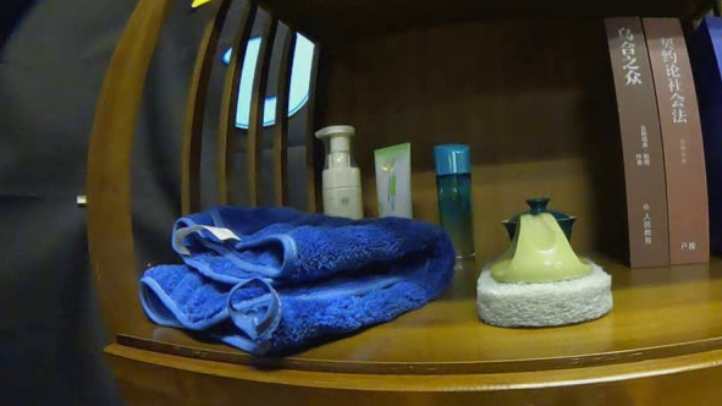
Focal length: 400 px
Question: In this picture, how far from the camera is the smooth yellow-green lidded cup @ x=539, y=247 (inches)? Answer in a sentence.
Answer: It's about 7.6 inches away.

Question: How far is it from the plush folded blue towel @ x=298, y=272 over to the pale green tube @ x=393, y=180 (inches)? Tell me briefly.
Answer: Estimated: 10.5 inches.

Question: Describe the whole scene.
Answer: A fluffy blue towel lies folded on the left of a glossy wooden shelf, with a white pump bottle, a pale tube and a blue-capped bottle standing behind it. To the right, a yellow-green object with a dark green knob sits on a thick white pad. Books with Chinese writing on their brown spines stand at the far right, and the area to the left of the shelf is dark.

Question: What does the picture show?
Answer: A wooden shelf holding a folded blue towel, a few toiletry containers, a yellow-green piece with a dark green rim and knob on a white pad, and some upright books.

